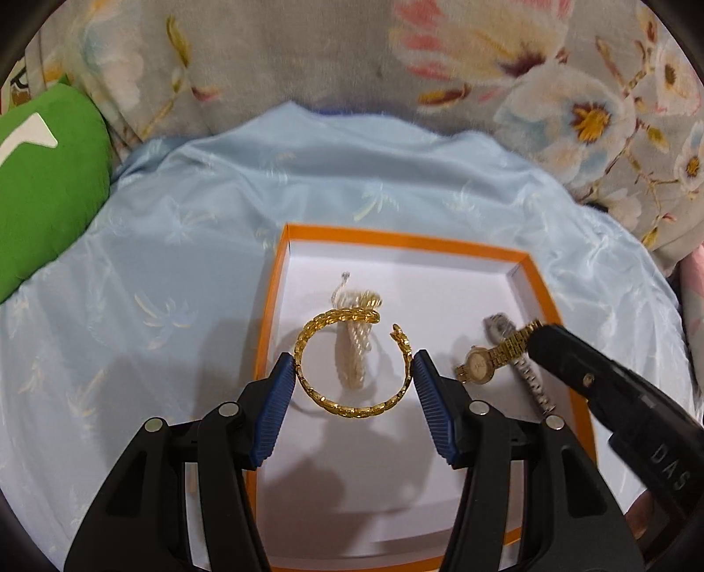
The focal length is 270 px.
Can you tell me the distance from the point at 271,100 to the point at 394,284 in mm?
235

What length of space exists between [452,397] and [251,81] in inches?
12.46

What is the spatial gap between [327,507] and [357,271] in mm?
157

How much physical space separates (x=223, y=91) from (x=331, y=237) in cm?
21.9

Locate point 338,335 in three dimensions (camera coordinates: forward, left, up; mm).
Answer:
(166, 8, -31)

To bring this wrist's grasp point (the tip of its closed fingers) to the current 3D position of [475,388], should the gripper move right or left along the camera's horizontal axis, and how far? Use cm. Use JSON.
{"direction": "right", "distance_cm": 8.1}

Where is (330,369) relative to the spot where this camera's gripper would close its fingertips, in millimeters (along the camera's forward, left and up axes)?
(22, 12, -14)

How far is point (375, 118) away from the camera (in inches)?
9.40

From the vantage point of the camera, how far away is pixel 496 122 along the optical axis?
0.240 meters

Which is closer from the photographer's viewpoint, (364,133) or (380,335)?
(380,335)

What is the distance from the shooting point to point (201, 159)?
0.232 meters

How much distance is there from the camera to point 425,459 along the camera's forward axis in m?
0.125

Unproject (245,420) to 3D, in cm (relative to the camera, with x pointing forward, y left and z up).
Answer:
(7.3, 3.4, -4.3)

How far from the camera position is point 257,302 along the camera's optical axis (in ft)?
0.565

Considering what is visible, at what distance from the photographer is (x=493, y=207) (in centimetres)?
23.2

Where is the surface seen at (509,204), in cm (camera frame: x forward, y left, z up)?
(23.3, -16.0, 8.3)

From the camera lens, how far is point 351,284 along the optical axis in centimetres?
19.2

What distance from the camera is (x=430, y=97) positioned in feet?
0.745

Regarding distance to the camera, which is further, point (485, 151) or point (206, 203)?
point (485, 151)

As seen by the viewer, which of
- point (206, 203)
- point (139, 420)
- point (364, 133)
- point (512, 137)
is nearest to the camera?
point (139, 420)

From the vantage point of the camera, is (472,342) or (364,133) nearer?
(472,342)

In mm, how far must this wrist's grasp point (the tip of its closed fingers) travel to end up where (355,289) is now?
67

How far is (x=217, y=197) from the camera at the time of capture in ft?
0.685

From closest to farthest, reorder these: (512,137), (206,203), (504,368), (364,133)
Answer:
(504,368), (206,203), (364,133), (512,137)

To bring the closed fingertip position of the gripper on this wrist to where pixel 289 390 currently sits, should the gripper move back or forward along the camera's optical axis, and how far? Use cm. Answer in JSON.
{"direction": "back", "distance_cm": 2.3}

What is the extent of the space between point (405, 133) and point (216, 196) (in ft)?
0.622

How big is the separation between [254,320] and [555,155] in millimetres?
390
